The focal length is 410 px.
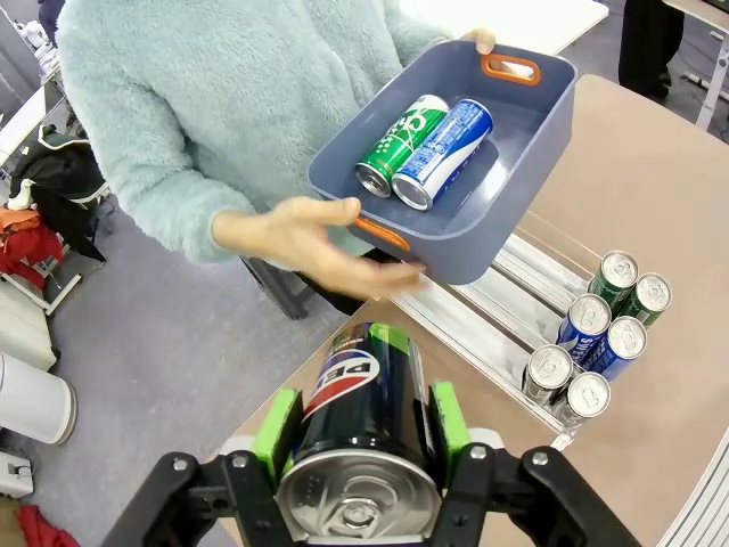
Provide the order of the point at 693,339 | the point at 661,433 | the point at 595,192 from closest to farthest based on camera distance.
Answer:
the point at 661,433 → the point at 693,339 → the point at 595,192

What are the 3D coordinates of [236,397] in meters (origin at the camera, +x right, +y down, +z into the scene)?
(-0.542, 0.503, 1.612)

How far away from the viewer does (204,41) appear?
14.95 inches

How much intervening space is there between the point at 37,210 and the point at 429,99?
7.660 ft

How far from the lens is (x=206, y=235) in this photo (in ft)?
1.33

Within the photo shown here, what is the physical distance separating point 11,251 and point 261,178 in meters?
2.13

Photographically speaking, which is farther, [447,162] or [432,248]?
[447,162]

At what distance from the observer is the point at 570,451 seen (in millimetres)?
474

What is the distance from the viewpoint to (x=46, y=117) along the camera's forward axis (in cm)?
185.1

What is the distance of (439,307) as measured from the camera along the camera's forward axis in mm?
621

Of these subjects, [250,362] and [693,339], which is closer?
[693,339]

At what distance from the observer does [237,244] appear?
0.40m

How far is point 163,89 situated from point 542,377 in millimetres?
541

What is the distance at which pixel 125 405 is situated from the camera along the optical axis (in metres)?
1.71

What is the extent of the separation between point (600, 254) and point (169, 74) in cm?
66.5

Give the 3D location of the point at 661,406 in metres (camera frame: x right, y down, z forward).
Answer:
(0.424, 0.186, 0.460)

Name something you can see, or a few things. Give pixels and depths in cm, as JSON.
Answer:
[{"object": "dark can", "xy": [359, 389], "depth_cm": 12.9}, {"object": "blue can", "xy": [447, 152], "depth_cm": 40.1}, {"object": "green can", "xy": [399, 139], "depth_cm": 43.0}]

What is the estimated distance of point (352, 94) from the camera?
497mm
